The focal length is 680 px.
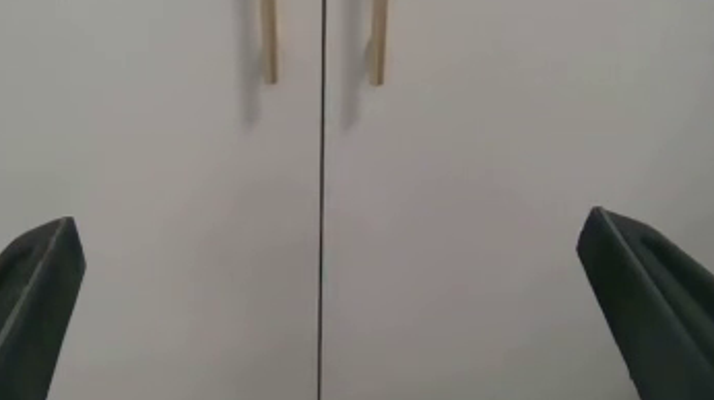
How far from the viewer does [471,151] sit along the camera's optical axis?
0.584 metres

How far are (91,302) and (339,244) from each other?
9.94 inches

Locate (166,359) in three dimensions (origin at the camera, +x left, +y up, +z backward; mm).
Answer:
(201, -168, -680)

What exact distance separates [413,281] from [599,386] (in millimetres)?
250

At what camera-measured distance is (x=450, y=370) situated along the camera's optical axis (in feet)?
2.316

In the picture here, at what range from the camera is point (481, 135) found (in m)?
0.577

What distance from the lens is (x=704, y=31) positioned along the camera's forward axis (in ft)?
1.789

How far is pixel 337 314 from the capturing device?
664mm

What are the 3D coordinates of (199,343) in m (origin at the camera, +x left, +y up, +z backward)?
(0.163, -0.148, -0.672)

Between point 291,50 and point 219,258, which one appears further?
point 219,258

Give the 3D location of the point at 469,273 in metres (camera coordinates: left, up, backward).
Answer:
(-0.105, -0.070, -0.646)

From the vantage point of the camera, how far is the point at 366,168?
1.922 ft

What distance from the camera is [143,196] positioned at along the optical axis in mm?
586

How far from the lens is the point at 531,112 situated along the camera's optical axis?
57.0 centimetres

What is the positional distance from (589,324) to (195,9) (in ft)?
1.550

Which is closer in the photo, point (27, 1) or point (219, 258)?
point (27, 1)

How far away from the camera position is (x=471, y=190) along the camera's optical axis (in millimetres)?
603

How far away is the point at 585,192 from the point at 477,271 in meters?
0.117

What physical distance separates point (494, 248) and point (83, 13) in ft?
1.321

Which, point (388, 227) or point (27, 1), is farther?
point (388, 227)

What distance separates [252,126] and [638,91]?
0.309 meters
